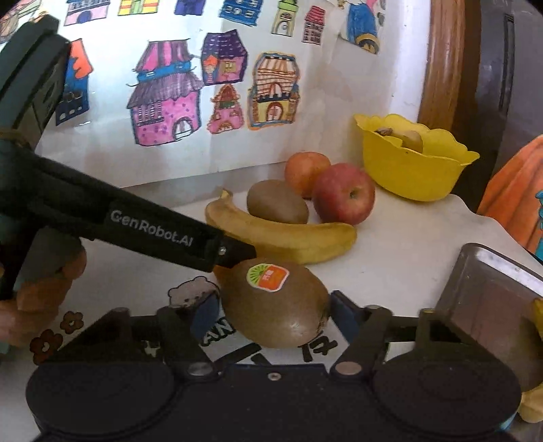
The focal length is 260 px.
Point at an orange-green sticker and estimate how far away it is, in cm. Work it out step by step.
Pixel: (268, 277)
Edges: (248, 270), (284, 282)
Span in the image = √((284 − 248)² + (282 − 270)²) = 38 px
Physical span ≈ 1.9 cm
Distance from the camera = focal length × physical span ÷ span in the image = 260 × 1.9 ÷ 38 = 13.0 cm
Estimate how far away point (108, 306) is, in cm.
15.7
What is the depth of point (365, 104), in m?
0.41
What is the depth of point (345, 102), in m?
0.38
